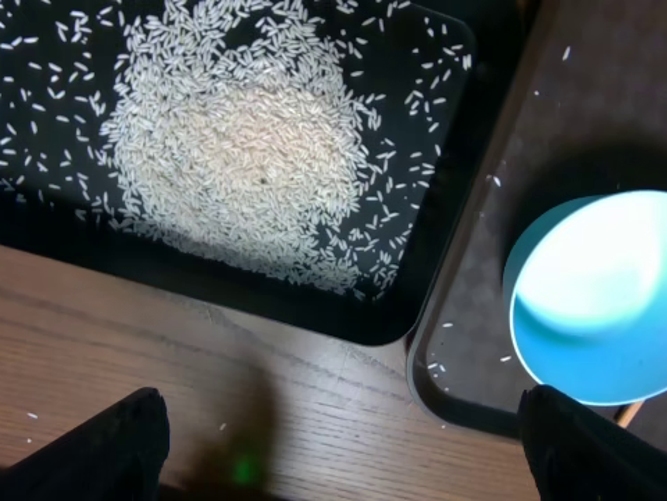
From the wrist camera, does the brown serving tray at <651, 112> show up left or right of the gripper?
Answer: I'd say right.
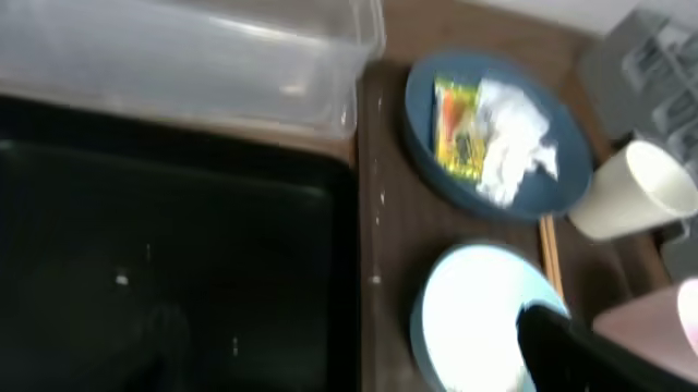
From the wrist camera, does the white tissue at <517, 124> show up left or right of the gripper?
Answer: I'd say right.
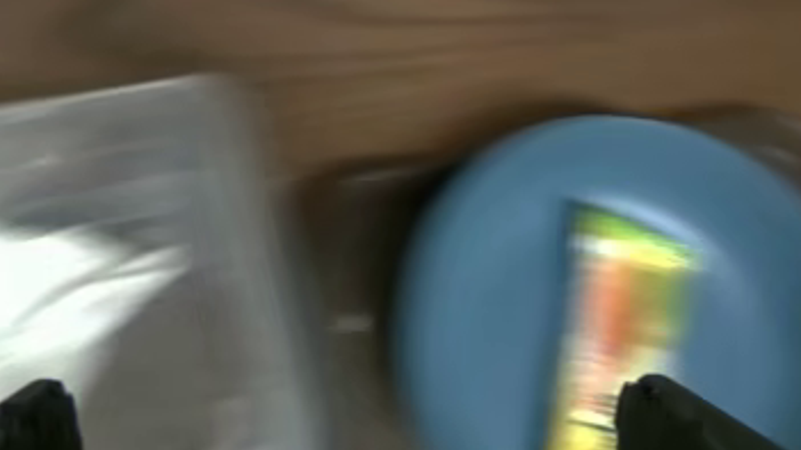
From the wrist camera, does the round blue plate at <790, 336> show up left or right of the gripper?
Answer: I'd say right.
